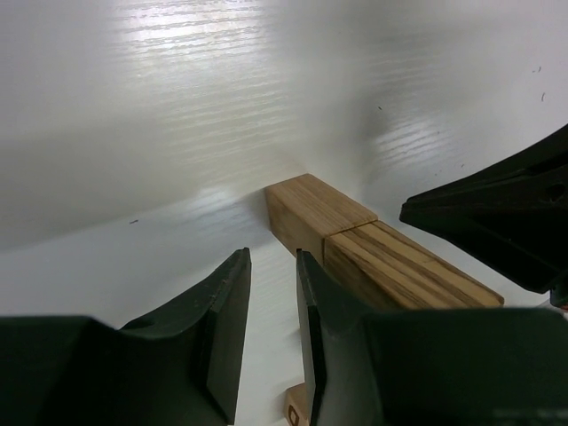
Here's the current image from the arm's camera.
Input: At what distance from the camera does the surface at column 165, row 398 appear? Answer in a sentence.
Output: It's about 0.057 metres away.
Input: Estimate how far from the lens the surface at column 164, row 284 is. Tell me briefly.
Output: Roughly 0.185 metres.
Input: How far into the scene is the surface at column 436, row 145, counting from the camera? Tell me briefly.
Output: Around 0.241 metres.
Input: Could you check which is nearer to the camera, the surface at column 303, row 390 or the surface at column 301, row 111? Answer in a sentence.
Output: The surface at column 301, row 111 is closer.
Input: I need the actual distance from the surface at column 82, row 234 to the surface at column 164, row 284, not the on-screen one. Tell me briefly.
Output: Straight line: 0.049 metres.
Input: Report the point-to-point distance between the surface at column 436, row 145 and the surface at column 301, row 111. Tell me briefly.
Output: About 0.113 metres, straight-line.
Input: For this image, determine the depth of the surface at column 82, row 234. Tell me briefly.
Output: Maybe 0.156 metres.
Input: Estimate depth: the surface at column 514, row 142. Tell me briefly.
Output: 0.283 metres.
